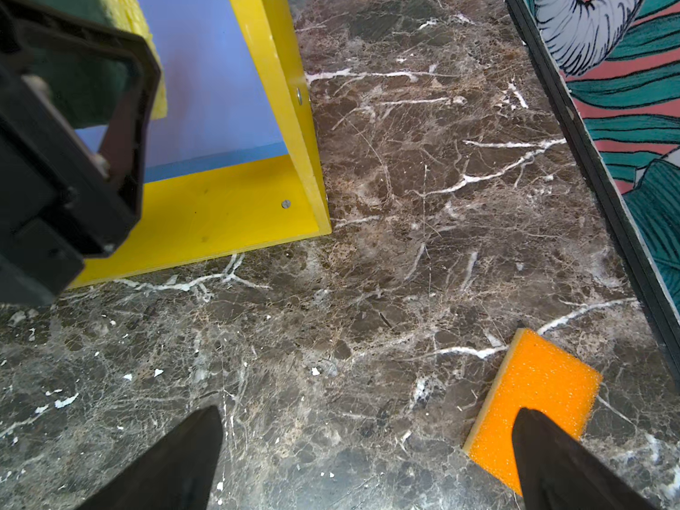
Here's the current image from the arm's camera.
Suppose a calibration error shifted a marker from the orange rectangular foam sponge at x=543, y=380 to the yellow sponge at x=124, y=12. In which direction is the shift, right or left? left
Is the yellow sponge at x=124, y=12 the wrong answer to 'which is more to the left in this image, the yellow sponge at x=124, y=12 or the orange rectangular foam sponge at x=543, y=380?' no
If a point cloud filter discards everything beyond a cutoff distance, which of the yellow sponge at x=124, y=12 or the orange rectangular foam sponge at x=543, y=380 could survive while the other is cut? the yellow sponge
